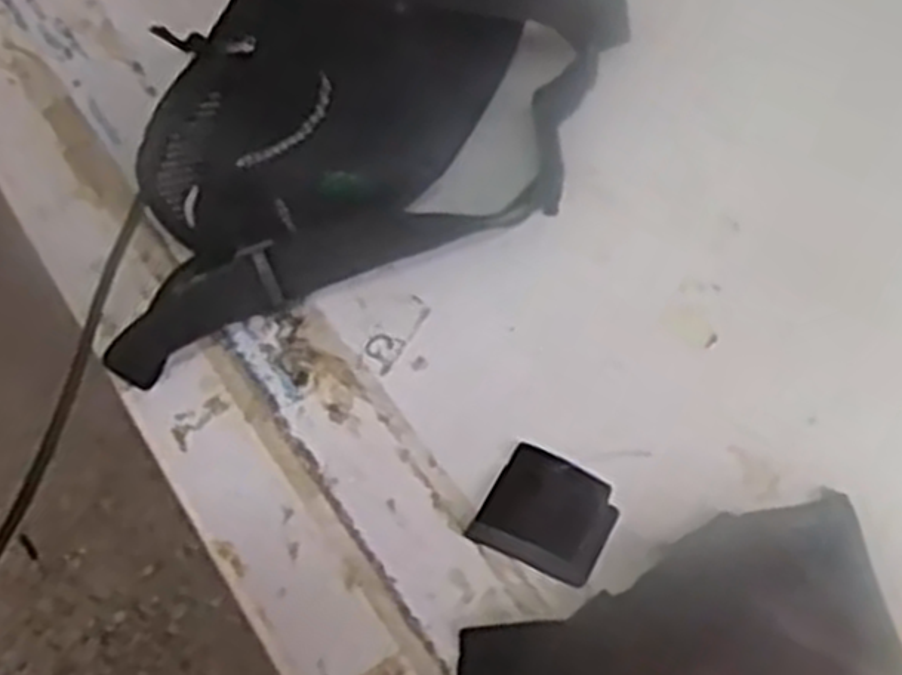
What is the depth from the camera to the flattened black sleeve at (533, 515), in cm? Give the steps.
Edges: (491, 487), (606, 542)
True size across the view ≈ 5.4 cm
Size in the image = sqrt((606 - 491)^2 + (542 - 487)^2) = 127 px
Focal length ≈ 1180 px
Distance = focal length * true size / size in the image = 1180 * 5.4 / 127 = 50.2 cm
